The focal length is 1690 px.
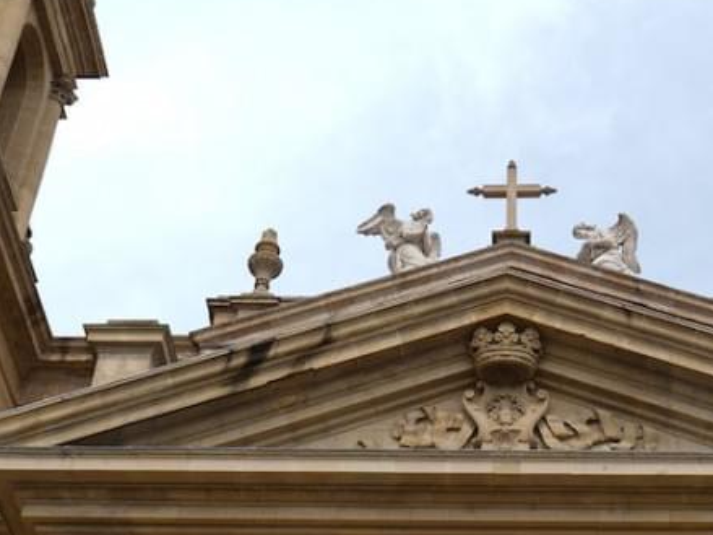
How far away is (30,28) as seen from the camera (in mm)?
27302

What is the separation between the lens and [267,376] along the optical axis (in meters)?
17.1

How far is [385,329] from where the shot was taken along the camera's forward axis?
17326 millimetres

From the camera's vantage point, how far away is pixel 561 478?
15859 millimetres

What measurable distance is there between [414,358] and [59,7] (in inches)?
498

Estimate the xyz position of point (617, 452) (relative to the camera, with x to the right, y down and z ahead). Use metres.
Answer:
(2.49, 1.77, 15.93)

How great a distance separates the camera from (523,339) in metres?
17.5

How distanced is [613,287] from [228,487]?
8.08m

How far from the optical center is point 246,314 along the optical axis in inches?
928

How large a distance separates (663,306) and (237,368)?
738 centimetres

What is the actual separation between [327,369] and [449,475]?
1943 millimetres

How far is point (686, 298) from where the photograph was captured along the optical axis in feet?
73.1

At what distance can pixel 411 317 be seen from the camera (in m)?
17.4

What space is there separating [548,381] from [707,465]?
2.33m

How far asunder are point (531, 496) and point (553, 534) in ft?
1.34

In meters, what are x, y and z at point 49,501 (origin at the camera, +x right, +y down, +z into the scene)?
(-2.93, 2.25, 16.31)

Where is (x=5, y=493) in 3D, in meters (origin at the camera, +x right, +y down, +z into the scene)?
(-3.36, 2.17, 16.38)

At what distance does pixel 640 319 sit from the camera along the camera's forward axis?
1707 centimetres
